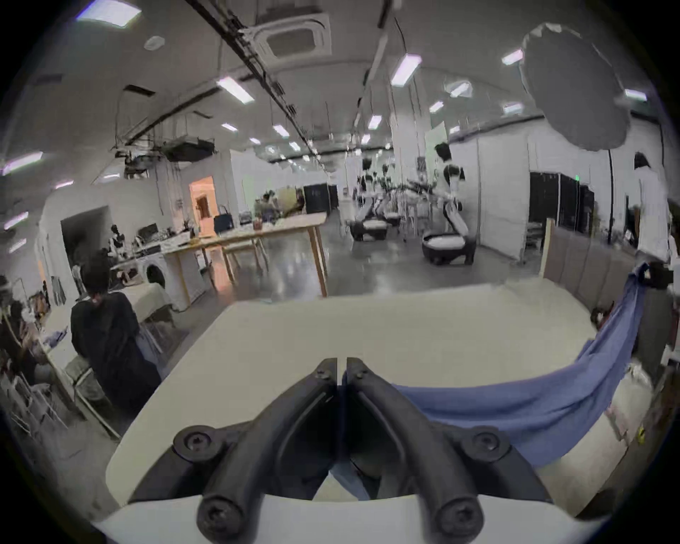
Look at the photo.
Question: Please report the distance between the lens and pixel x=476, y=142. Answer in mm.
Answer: 2273 mm

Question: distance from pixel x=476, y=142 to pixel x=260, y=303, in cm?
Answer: 366.0 cm

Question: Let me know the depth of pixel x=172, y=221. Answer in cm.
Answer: 525.6 cm

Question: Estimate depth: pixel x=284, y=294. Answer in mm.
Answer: 2147 mm

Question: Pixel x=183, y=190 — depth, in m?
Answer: 5.536 m

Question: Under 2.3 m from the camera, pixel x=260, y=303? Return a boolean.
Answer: true

